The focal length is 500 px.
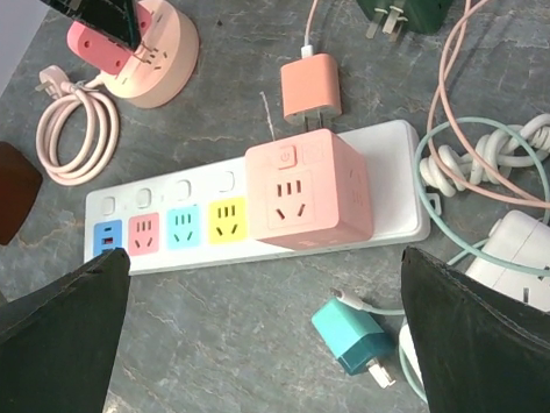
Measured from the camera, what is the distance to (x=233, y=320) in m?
0.400

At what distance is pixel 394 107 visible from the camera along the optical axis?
0.369 m

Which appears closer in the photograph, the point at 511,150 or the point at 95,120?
the point at 511,150

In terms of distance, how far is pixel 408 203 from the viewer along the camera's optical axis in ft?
1.048

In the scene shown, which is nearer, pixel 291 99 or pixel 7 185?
pixel 291 99

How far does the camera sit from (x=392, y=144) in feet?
1.088

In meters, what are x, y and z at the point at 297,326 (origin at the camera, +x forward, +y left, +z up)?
(0.374, -0.016, -0.089)

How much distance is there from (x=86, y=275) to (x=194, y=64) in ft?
1.250

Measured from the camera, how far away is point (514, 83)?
332 mm

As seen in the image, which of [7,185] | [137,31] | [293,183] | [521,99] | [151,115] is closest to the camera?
[293,183]

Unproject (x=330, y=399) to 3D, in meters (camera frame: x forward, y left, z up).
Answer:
(0.351, -0.039, -0.135)

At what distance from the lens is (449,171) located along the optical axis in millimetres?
311

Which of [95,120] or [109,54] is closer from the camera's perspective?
[109,54]

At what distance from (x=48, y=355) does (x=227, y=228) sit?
0.945 feet

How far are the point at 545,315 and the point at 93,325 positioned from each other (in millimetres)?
98

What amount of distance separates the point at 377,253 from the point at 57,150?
37.6 cm

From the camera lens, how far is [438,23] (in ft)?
1.168

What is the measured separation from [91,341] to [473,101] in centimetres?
30.5

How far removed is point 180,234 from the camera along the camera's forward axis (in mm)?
403

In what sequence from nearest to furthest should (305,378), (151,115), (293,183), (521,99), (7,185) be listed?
(293,183)
(521,99)
(305,378)
(151,115)
(7,185)

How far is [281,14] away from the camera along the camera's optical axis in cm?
43.2

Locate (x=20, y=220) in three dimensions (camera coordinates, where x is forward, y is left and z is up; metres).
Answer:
(0.549, 0.281, -0.015)

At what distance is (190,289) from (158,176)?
0.099m
